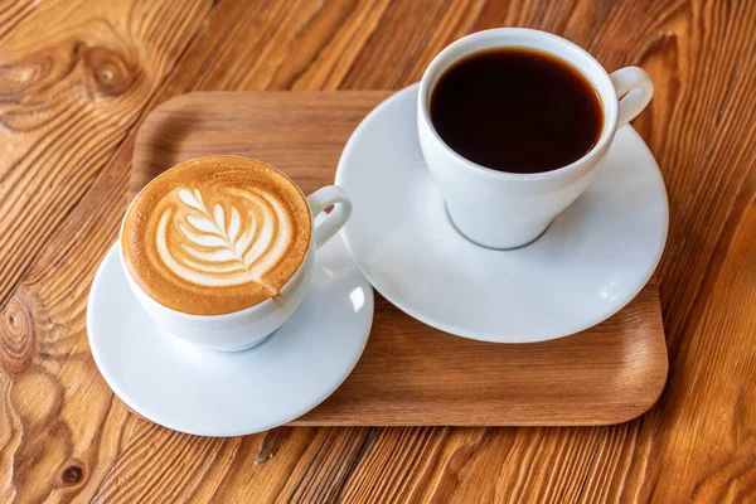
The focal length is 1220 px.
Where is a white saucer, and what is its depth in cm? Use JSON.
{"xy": [485, 276], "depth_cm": 59.5}
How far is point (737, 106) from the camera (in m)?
0.685
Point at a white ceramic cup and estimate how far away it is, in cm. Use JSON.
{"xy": [262, 311], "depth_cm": 54.0}
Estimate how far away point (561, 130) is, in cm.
56.8
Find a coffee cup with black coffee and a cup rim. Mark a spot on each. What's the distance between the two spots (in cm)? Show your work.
Coffee cup with black coffee: at (518, 129), depth ≈ 56.9 cm
Cup rim: at (531, 35), depth ≈ 58.2 cm
Gap in the image plane ≈ 4.6 cm
Depth gap = 58.2 - 56.9 = 1.3 cm
Total distance = √(gap in the image plane² + depth gap²) = √(4.6² + 1.3²) = 4.8 cm
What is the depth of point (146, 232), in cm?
55.4
